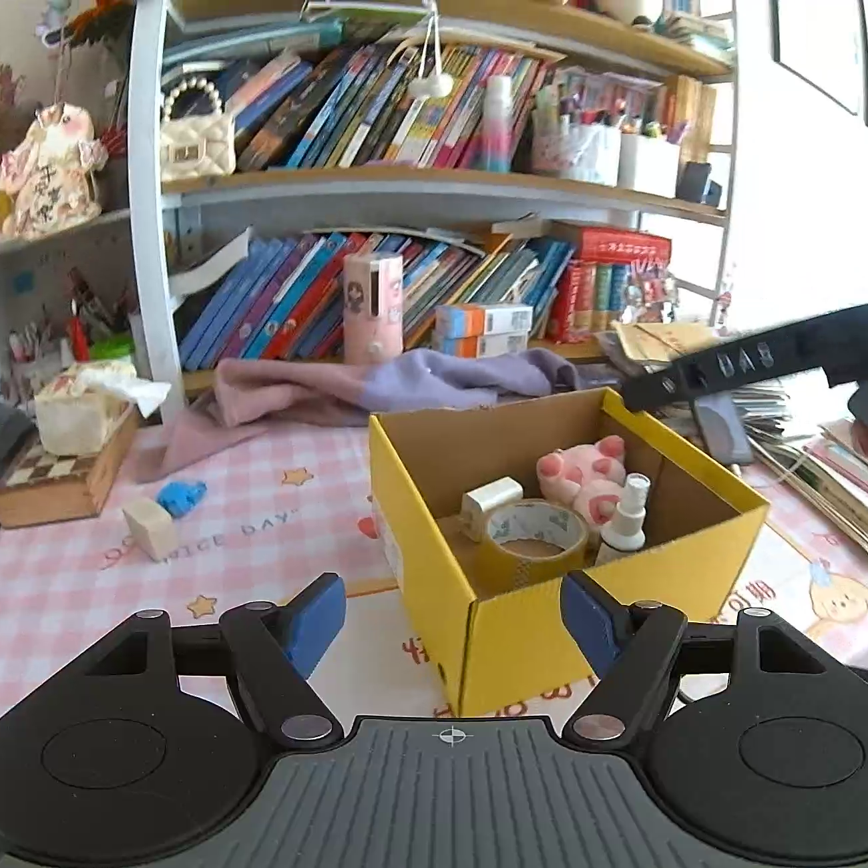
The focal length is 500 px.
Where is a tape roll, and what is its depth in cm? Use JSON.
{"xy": [540, 525], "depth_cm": 44.8}
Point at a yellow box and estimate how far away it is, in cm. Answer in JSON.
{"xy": [503, 649], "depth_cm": 26.4}
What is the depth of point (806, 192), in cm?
109.2
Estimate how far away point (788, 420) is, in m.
0.668
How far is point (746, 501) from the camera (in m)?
0.332
